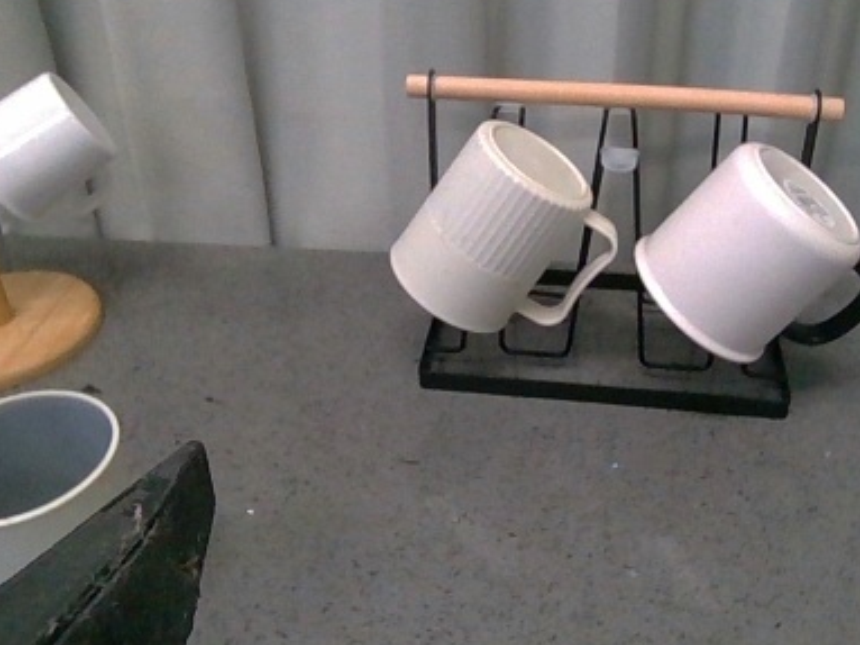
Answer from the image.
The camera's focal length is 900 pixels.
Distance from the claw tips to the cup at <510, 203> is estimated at 37 centimeters.
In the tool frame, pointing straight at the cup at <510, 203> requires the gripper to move down.
